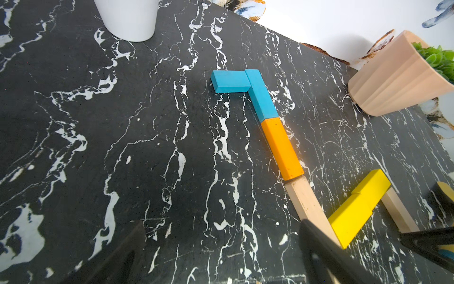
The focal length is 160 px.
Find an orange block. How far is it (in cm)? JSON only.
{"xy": [286, 158], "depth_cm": 22.1}
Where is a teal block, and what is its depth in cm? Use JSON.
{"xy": [229, 81], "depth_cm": 24.1}
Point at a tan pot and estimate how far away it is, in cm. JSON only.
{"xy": [396, 81], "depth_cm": 30.1}
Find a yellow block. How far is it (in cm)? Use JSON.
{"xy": [347, 220], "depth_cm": 21.3}
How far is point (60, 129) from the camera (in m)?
0.156
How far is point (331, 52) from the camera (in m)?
0.452
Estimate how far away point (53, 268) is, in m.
0.120
